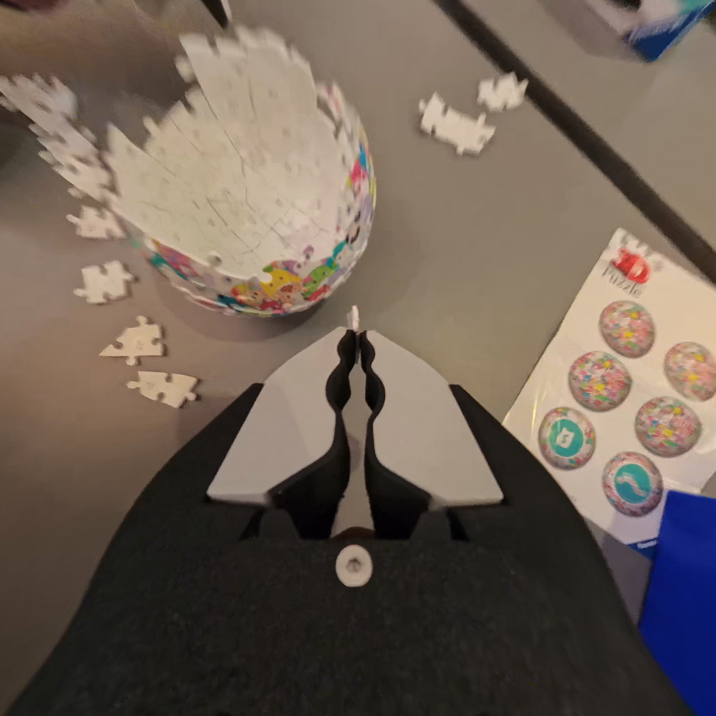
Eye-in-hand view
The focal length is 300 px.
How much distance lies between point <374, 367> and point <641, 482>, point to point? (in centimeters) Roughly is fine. It's about 25 cm.
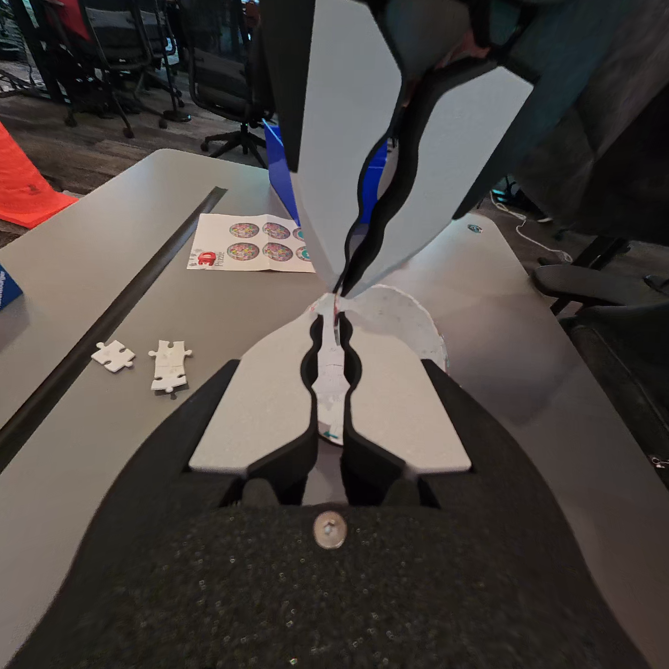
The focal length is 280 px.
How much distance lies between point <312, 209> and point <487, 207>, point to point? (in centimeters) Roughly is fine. It's about 302 cm.
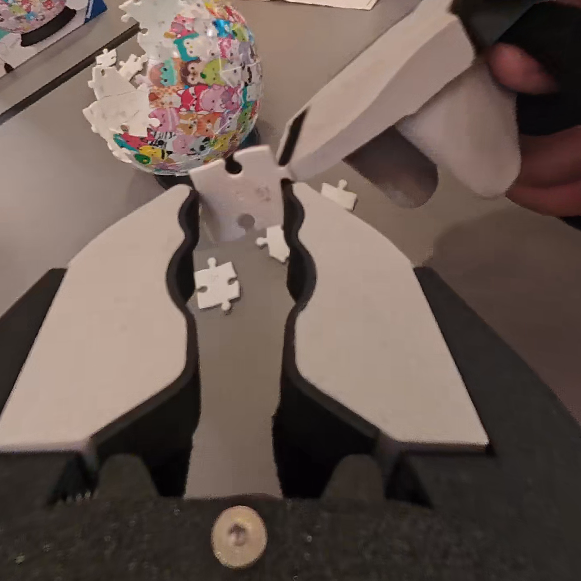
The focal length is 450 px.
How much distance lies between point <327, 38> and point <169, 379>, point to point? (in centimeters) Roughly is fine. It's about 41 cm.
